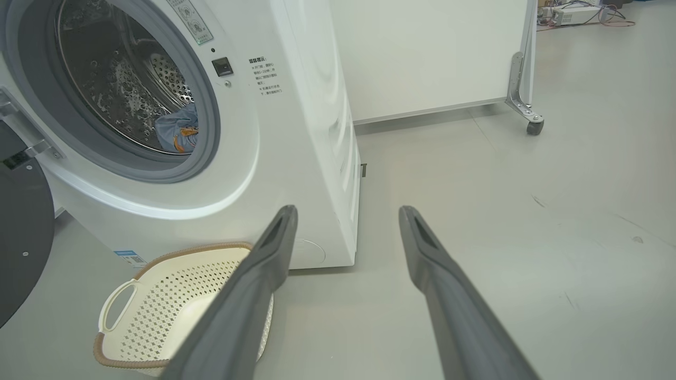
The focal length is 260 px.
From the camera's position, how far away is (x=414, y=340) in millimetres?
479

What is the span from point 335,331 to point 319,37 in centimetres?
58.3

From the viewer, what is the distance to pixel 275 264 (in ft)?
0.279

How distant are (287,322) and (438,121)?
99.7 cm

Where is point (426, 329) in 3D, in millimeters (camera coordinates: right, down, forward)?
(173, 235, 489)

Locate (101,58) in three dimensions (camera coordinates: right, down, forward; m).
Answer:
(-0.582, -0.368, 0.607)

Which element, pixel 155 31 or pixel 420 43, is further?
pixel 420 43

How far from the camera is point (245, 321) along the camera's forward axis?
0.215 feet

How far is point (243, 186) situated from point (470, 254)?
515 mm

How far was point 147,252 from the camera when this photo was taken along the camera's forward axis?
620 millimetres

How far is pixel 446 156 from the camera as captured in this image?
0.904m

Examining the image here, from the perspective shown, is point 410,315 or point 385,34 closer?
point 410,315

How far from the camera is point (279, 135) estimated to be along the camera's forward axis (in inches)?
15.18

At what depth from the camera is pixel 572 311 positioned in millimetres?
448

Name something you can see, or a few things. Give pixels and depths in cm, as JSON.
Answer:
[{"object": "basket", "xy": [159, 301], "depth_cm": 57.7}]

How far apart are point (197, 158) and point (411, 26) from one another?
797mm

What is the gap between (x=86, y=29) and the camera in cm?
53.4

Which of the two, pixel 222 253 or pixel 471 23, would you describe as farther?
pixel 471 23
